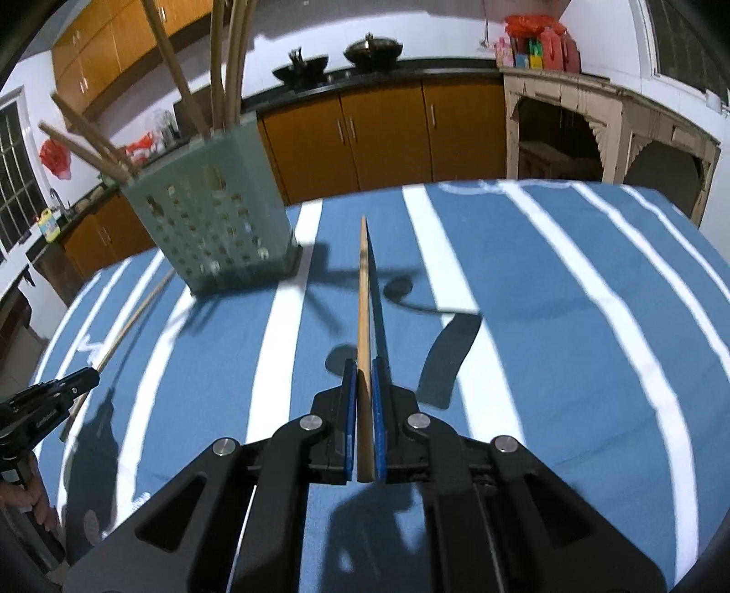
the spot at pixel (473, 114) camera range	106.9 cm
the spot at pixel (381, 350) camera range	18.1 cm
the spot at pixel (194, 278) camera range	25.0 cm
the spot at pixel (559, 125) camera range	100.5 cm
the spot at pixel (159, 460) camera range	13.6 cm
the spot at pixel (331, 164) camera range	127.5 cm
